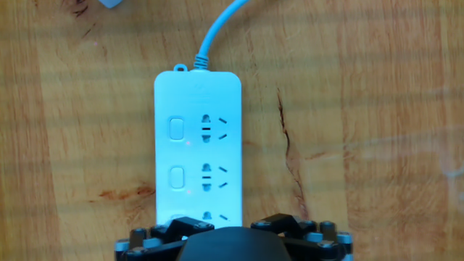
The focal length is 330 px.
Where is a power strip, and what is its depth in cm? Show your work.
Location: (197, 93)
Endpoints: (155, 146), (240, 145)
Size in pixels = √((240 - 155)² + (146 - 145)²) = 85 px
Real size ≈ 7.4 cm
Distance from the camera = focal length · real size / size in pixels = 330 · 7.4 / 85 = 28.7 cm
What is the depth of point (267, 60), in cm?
30.9
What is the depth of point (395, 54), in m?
0.315
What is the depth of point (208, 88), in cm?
28.0
